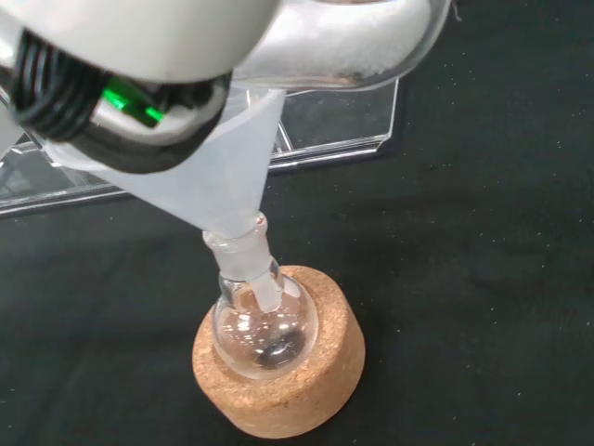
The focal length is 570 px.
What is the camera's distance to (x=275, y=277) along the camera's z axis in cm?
24.2

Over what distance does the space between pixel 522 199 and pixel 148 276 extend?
0.748ft

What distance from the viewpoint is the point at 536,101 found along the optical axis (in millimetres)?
351

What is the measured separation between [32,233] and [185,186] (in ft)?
1.054

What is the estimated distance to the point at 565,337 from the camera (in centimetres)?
24.1

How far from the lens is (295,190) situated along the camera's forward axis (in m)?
0.373

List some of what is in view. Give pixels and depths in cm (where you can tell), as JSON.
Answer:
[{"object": "clear glass weighing funnel", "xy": [348, 42]}, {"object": "small round-bottom flask", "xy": [264, 325], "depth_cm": 24.3}, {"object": "translucent plastic funnel", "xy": [224, 181], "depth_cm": 18.6}, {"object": "cork ring", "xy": [302, 391]}]

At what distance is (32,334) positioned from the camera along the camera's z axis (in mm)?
364

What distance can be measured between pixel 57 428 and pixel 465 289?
0.224m

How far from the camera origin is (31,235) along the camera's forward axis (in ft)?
1.473

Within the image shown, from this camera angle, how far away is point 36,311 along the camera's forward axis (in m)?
0.378

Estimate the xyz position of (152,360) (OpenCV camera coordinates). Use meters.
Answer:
(-0.080, 0.075, 0.313)

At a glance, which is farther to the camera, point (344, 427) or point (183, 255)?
point (183, 255)

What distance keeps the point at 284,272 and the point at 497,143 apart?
0.155 metres

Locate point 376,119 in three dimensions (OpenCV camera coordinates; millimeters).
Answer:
(53, -72, 390)

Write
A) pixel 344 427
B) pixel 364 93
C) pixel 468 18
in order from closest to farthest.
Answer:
pixel 344 427 → pixel 364 93 → pixel 468 18

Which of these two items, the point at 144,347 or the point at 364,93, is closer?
the point at 144,347

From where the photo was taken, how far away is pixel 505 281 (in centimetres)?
27.0
